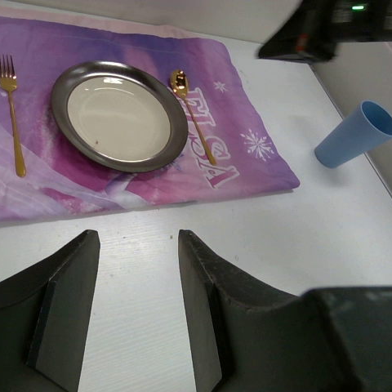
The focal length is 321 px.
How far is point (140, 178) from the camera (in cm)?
47.9
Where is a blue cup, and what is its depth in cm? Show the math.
Pixel: (357, 135)
Edges: (340, 123), (367, 150)
Size in pixels = sqrt((367 - 340)**2 + (150 - 123)**2) = 38 px
Actual size ~ 7.2 cm
Depth = focal length * actual size / size in pixels = 321 * 7.2 / 38 = 60.8 cm
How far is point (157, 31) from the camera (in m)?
0.679
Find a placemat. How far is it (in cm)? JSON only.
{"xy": [244, 163], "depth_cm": 57.5}
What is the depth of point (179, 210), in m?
0.489
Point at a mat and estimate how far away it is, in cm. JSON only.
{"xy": [131, 188], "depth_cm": 45.9}
